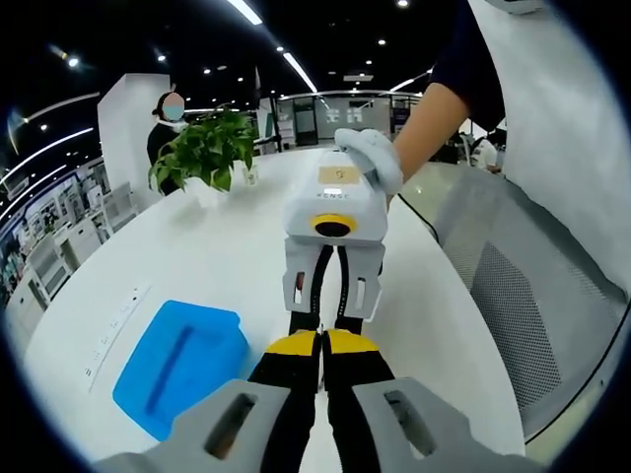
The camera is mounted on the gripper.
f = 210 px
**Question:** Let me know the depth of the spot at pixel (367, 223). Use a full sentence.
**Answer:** The image puts the spot at pixel (367, 223) at a depth of 0.131 m.

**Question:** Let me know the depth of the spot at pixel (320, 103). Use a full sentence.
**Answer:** The image puts the spot at pixel (320, 103) at a depth of 4.932 m.

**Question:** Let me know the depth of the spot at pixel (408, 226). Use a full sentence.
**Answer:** The image puts the spot at pixel (408, 226) at a depth of 0.426 m.

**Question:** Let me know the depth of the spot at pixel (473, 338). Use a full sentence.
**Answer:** The image puts the spot at pixel (473, 338) at a depth of 0.180 m.

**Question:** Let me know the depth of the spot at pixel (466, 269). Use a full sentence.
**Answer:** The image puts the spot at pixel (466, 269) at a depth of 0.304 m.

